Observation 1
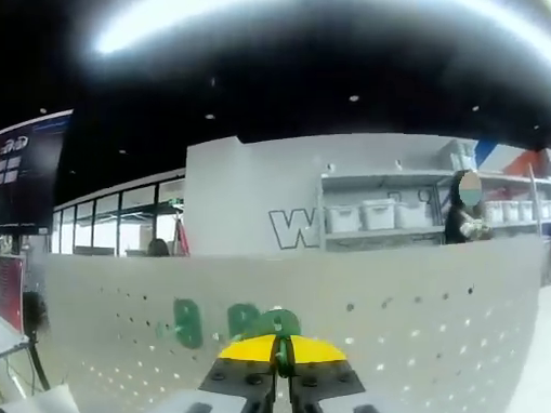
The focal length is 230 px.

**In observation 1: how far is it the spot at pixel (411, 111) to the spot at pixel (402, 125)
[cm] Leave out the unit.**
30

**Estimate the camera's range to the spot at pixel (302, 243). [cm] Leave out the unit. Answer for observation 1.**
262

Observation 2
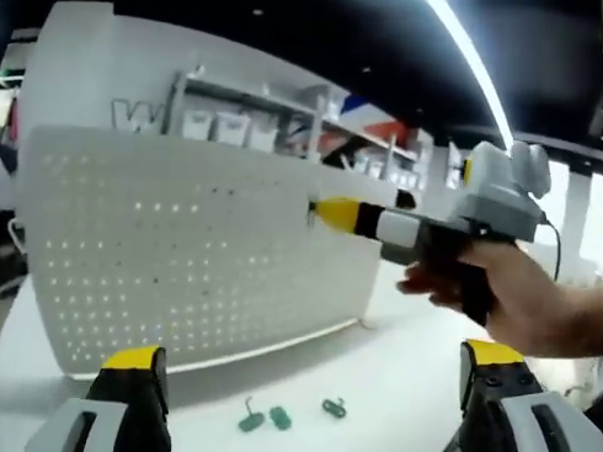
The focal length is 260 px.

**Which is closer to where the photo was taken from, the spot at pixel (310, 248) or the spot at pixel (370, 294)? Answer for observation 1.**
spot at pixel (370, 294)

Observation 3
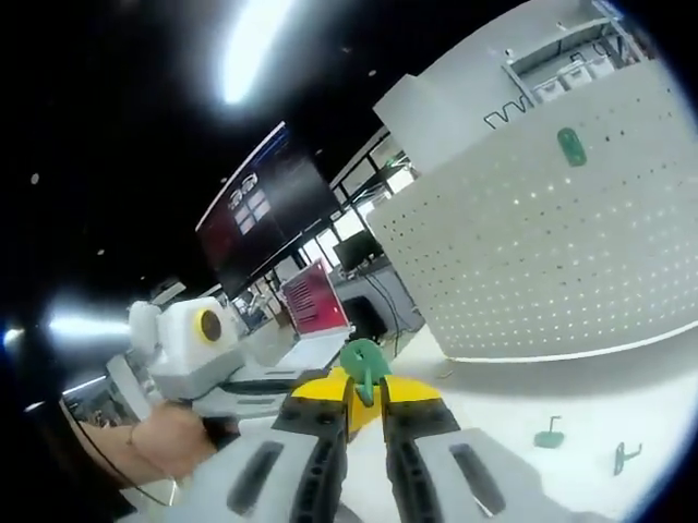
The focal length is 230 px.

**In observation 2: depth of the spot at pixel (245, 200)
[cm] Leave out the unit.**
38

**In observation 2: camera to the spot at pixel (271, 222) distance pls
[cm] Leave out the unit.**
41

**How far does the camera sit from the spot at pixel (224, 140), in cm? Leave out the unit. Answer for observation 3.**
188

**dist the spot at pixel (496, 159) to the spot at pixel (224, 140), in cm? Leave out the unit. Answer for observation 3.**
266

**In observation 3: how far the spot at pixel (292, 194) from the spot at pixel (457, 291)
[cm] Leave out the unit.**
50

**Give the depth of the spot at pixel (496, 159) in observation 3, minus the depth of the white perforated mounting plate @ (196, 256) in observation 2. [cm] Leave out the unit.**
-12

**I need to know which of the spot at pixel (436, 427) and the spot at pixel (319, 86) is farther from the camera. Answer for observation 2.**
spot at pixel (319, 86)

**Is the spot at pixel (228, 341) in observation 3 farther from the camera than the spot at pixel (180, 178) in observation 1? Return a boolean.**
false

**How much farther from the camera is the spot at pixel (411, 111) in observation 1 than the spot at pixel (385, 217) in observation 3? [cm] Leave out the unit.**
190

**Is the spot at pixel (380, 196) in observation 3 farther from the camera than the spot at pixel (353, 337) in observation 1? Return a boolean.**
true

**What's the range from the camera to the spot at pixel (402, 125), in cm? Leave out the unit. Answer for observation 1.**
259

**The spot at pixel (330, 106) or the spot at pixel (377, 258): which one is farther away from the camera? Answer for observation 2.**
spot at pixel (330, 106)

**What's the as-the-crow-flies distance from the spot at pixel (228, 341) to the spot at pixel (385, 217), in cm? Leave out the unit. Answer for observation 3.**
33

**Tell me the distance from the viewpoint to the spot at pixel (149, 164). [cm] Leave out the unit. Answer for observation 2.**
28

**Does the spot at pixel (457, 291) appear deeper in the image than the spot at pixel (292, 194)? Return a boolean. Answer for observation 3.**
false

